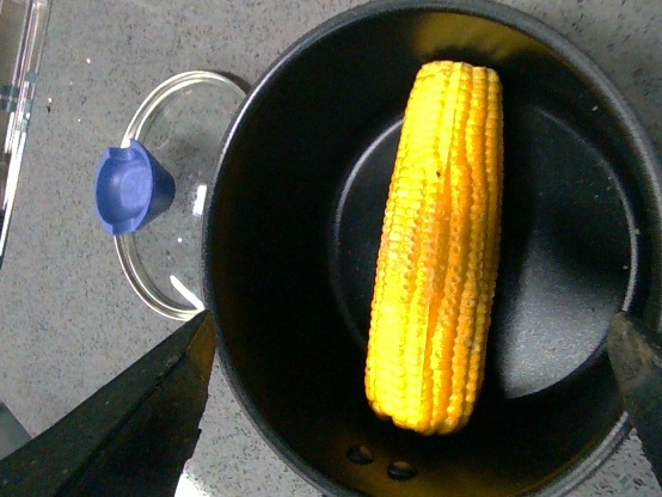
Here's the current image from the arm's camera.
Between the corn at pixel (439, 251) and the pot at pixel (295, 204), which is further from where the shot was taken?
The pot.

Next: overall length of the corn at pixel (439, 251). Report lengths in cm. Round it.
14 cm.

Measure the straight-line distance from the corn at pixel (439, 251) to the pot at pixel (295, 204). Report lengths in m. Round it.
0.09 m.

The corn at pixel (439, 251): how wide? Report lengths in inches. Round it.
2 in.

